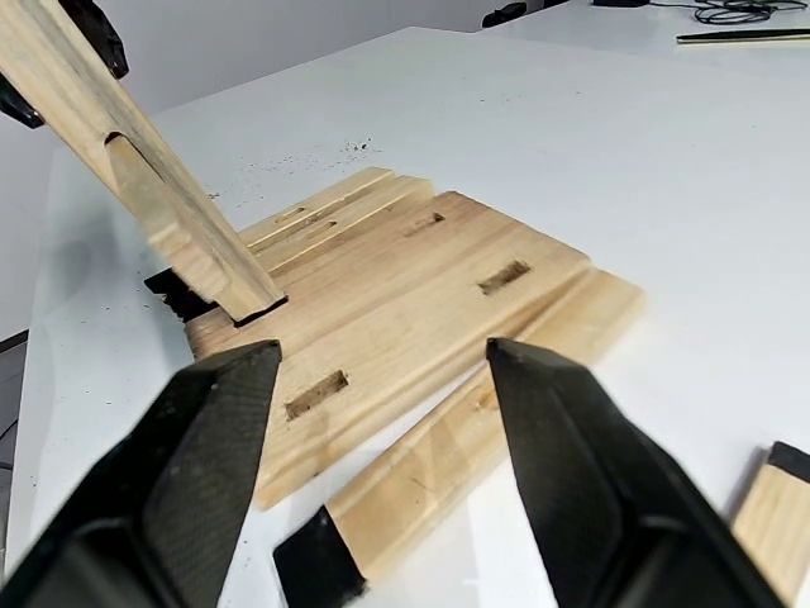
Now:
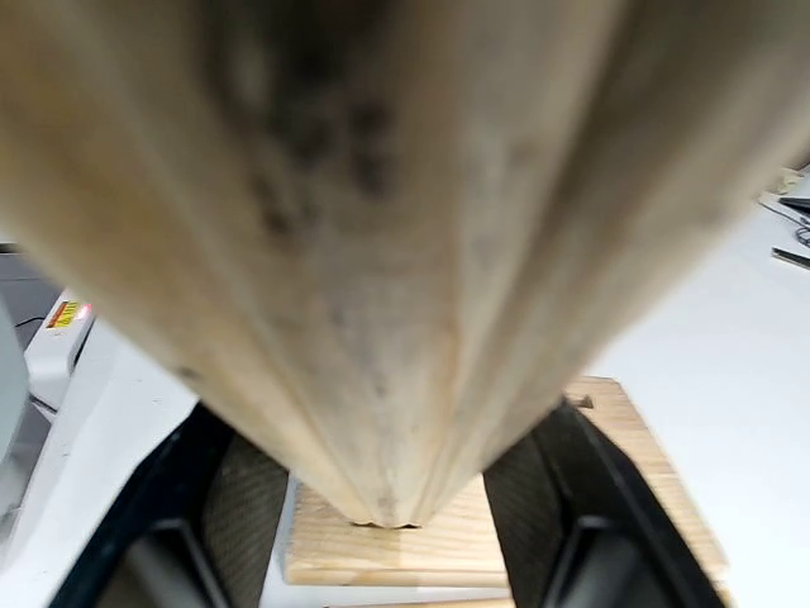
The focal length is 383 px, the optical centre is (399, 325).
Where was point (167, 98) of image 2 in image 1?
out of view
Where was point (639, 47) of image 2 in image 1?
out of view
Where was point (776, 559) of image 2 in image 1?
[760, 295]
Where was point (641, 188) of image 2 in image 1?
out of view
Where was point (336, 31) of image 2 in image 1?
out of view
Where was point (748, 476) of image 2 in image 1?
[708, 239]
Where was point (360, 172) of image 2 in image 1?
out of view
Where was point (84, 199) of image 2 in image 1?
out of view
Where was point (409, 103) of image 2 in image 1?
out of view
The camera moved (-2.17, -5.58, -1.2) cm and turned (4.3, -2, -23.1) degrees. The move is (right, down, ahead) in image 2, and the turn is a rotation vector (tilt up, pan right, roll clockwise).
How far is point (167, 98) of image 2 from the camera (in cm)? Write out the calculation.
Match in image 1: out of view, so can't triangulate
Depth by eye ≈ 3.3 cm
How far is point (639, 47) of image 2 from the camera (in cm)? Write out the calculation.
Match in image 1: out of view, so can't triangulate
Depth by eye ≈ 3.5 cm
